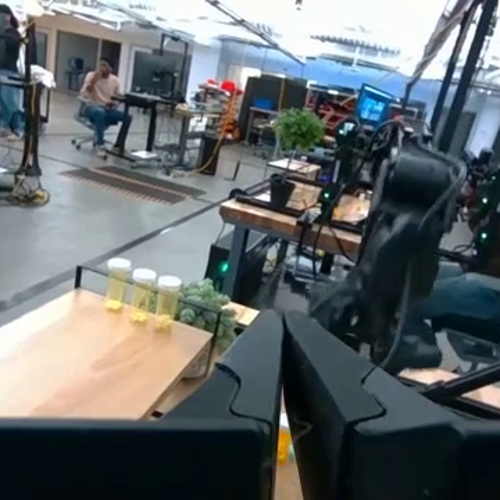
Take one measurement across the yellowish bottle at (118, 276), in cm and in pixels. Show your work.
True size ≈ 6.5 cm
Edge pixels: (117, 310), (119, 259)
Apparent size = √((119 - 117)² + (310 - 259)²) = 51 px
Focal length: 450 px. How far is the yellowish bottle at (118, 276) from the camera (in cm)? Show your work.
Distance = focal length × true size / apparent size = 450 × 6.5 / 51 = 57.4 cm
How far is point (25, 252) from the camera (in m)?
2.937
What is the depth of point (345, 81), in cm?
485.7
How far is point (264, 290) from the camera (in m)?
2.697
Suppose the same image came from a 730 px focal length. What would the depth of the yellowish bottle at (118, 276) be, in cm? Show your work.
Distance = focal length × true size / apparent size = 730 × 6.5 / 51 = 93.0 cm
